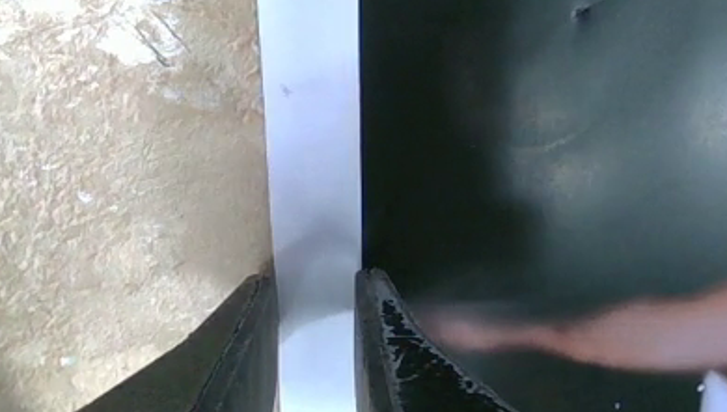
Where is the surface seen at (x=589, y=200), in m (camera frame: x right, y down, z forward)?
(0.040, -0.001, 0.142)

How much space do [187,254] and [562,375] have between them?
0.076m

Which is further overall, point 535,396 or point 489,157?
point 535,396

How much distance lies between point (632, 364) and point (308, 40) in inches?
3.52

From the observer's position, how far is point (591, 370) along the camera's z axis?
15.9cm

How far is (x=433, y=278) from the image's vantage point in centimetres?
14.9

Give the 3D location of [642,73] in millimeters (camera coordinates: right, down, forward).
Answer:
(46, -22, 131)

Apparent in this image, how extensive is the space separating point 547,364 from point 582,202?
36 millimetres

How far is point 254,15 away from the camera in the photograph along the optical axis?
0.418 ft

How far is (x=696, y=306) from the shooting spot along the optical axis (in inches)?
5.98

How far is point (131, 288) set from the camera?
5.89 inches

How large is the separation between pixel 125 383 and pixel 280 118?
0.184ft

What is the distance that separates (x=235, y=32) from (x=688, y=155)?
80 millimetres

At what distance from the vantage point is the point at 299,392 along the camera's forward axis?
0.162m

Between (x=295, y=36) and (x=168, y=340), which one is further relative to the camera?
(x=168, y=340)

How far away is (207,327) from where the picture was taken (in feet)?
0.373

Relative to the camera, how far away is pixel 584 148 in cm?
13.7

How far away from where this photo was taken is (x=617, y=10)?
0.126m

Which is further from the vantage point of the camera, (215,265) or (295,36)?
(215,265)

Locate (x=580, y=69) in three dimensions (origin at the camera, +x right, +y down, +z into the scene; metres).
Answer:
(0.036, -0.022, 0.131)

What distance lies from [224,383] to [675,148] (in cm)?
8.8
